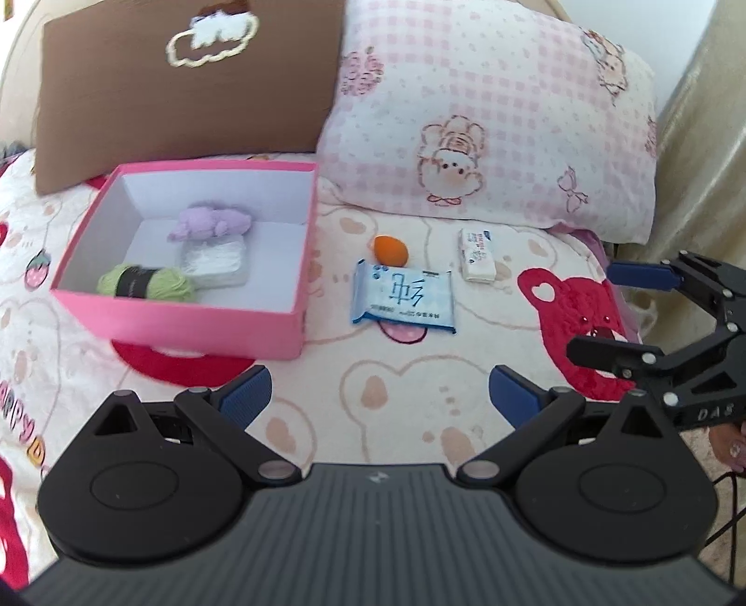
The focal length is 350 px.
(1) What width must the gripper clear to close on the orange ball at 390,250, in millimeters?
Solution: Around 46 millimeters, I'd say.
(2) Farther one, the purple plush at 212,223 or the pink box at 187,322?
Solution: The farther one is the purple plush.
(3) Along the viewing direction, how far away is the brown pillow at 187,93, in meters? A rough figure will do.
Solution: Roughly 0.42 meters from the viewpoint.
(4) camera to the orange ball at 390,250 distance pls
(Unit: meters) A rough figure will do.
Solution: Looks like 0.44 meters.
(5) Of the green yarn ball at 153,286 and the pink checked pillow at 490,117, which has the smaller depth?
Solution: The green yarn ball is nearer the lens.
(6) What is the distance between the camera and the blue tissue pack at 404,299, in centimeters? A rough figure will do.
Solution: Roughly 41 centimeters.
